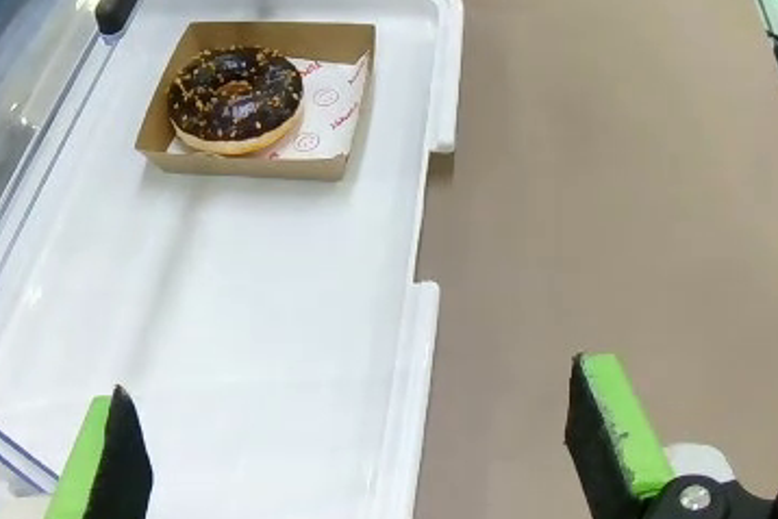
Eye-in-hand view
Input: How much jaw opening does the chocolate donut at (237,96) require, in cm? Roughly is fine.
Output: Somewhere near 9 cm.
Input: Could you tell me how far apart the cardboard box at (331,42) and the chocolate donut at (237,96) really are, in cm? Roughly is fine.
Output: The distance is about 9 cm.
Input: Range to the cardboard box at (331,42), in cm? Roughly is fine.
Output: I'd say 56 cm.
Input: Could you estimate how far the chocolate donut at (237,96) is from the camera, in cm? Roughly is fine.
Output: It's about 53 cm away.
